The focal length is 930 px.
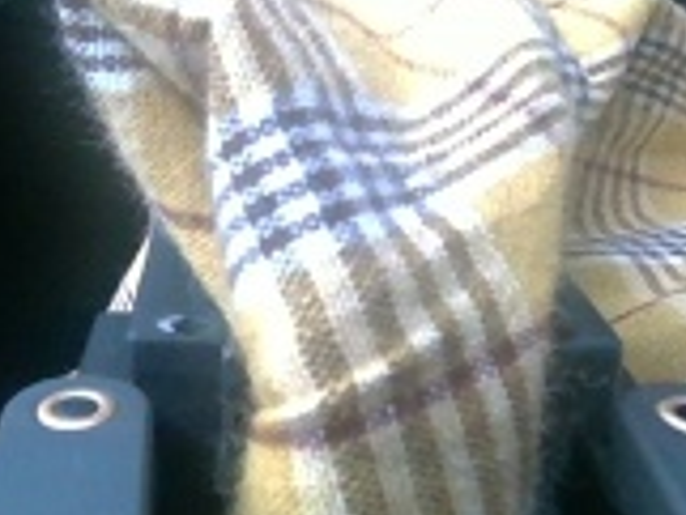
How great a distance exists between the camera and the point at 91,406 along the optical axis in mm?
72

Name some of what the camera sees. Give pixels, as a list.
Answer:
- cloth (445, 321)

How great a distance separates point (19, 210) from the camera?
1.026 meters

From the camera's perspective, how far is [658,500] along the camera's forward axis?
6.9 cm

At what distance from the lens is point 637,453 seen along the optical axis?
0.240 ft

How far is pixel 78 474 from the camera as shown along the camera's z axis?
6.3 centimetres
